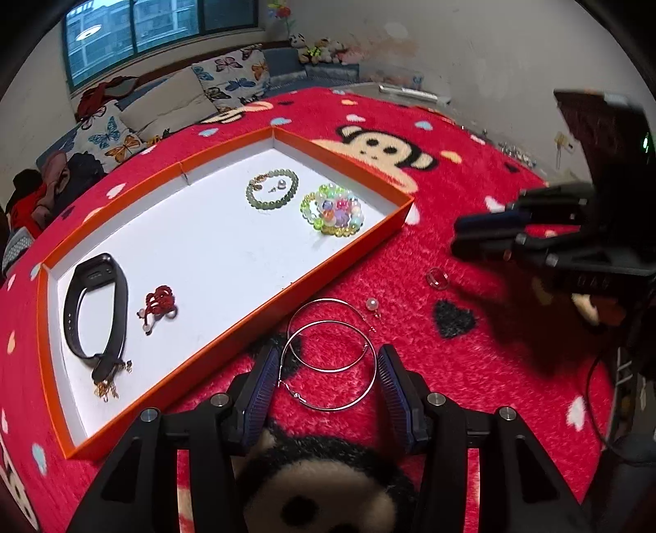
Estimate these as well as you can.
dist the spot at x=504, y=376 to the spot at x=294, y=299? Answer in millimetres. 143 millimetres
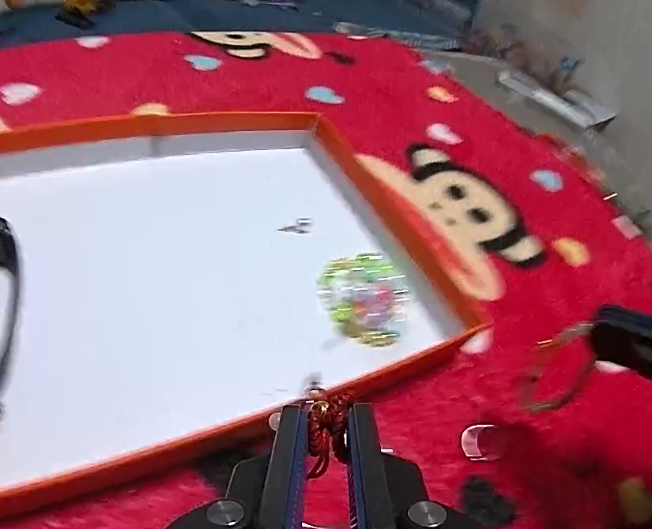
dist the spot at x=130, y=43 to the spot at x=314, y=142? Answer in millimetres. 213 millimetres
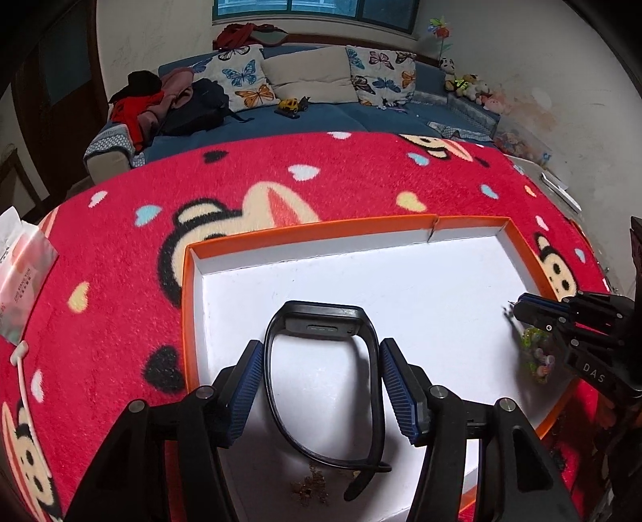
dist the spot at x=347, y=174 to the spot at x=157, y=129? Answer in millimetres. 1145 millimetres
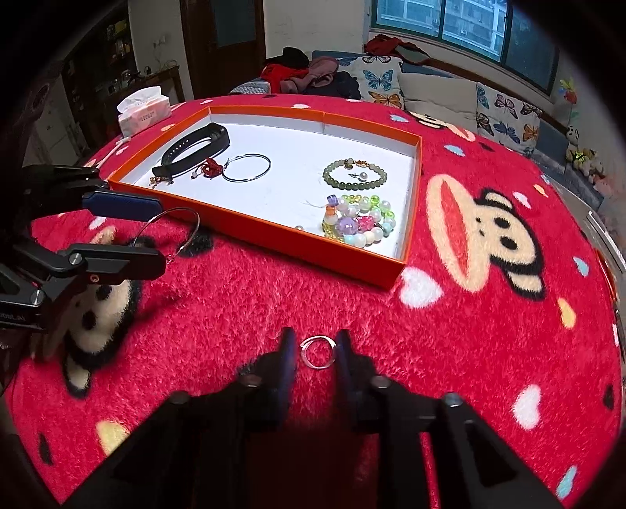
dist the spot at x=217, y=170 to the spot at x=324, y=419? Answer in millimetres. 221 millimetres
